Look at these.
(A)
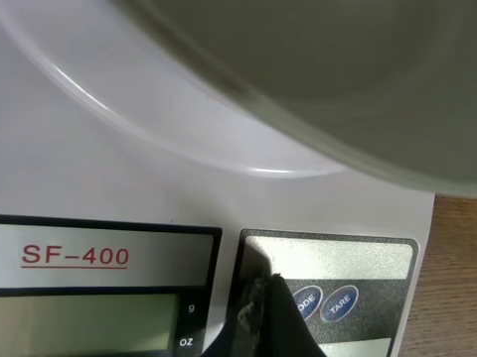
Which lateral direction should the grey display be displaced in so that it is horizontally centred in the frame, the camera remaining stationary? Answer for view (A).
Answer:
Right
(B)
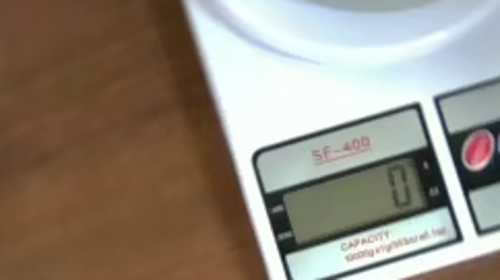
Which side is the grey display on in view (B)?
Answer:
Right
